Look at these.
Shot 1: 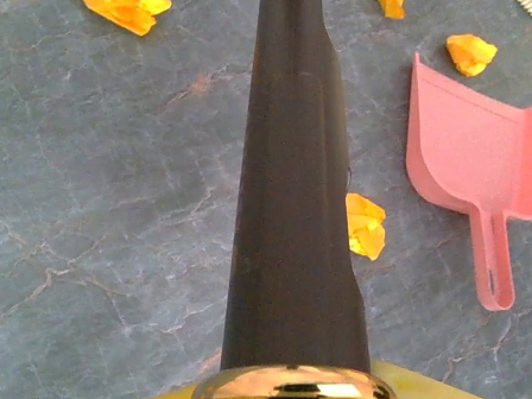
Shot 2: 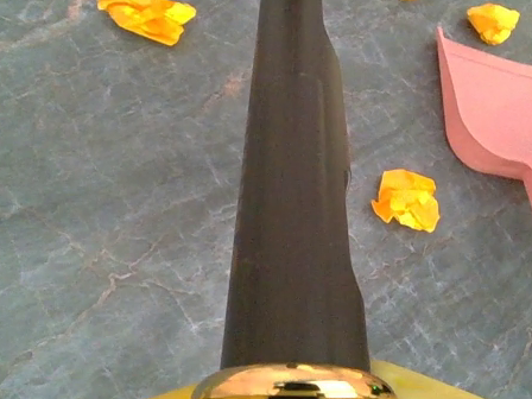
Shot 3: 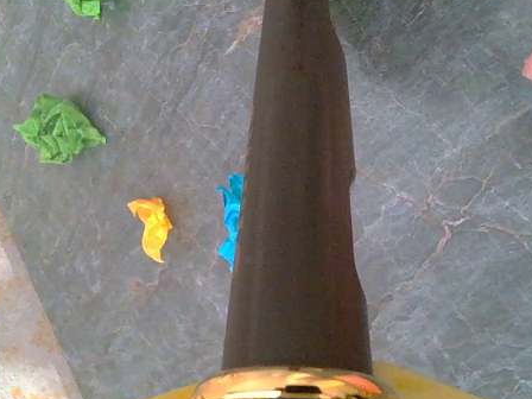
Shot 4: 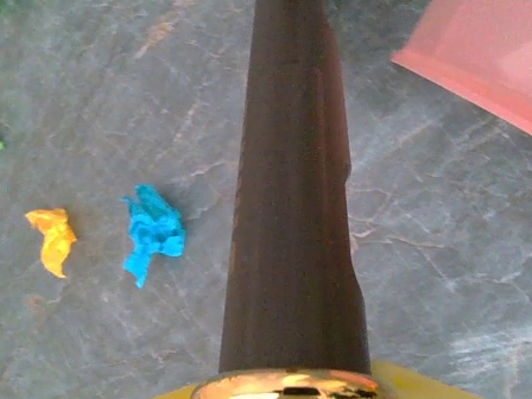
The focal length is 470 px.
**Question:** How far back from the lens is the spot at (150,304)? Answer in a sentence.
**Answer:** From the viewpoint of this photo, the spot at (150,304) is 31.9 centimeters away.

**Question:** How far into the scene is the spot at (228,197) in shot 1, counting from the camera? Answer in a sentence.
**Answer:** The range from the camera to the spot at (228,197) in shot 1 is 31.3 centimeters.

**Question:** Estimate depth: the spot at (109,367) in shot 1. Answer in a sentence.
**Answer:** Relative to the camera, the spot at (109,367) in shot 1 sits at a depth of 26.4 centimeters.

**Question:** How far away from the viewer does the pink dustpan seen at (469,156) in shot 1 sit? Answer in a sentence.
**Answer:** The z-distance from the camera to the pink dustpan seen at (469,156) in shot 1 is 39.9 centimeters.

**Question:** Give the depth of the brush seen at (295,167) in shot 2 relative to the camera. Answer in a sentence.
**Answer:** The camera sees the brush seen at (295,167) in shot 2 at a depth of 8.2 centimeters.

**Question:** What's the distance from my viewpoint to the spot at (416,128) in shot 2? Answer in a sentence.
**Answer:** The picture puts the spot at (416,128) in shot 2 at a depth of 36.1 centimeters.

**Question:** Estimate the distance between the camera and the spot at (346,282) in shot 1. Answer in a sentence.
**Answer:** The spot at (346,282) in shot 1 is at a depth of 7.3 centimeters.

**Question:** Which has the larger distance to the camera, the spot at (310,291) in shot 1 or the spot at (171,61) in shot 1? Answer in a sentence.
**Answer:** For the spot at (310,291) in shot 1 versus the spot at (171,61) in shot 1, the deeper object is the spot at (171,61) in shot 1.

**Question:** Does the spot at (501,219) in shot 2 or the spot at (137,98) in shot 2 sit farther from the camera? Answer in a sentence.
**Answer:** Of the pair the spot at (501,219) in shot 2 and the spot at (137,98) in shot 2, the one farther out is the spot at (501,219) in shot 2.

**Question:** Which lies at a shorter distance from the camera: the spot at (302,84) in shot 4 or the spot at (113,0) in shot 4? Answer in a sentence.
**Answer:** Depth-wise, of the spot at (302,84) in shot 4 and the spot at (113,0) in shot 4, the nearer is the spot at (302,84) in shot 4.

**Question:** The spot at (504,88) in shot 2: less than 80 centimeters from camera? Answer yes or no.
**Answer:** yes

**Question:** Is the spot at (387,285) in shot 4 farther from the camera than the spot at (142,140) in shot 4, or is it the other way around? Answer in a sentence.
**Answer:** Between the spot at (142,140) in shot 4 and the spot at (387,285) in shot 4, the one that lies farther from the camera is the spot at (142,140) in shot 4.

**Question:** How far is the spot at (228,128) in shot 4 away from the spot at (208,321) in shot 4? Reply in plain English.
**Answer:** Straight-line distance, the spot at (228,128) in shot 4 to the spot at (208,321) in shot 4: 12.3 centimeters.

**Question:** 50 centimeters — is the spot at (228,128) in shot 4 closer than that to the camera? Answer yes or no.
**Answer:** yes

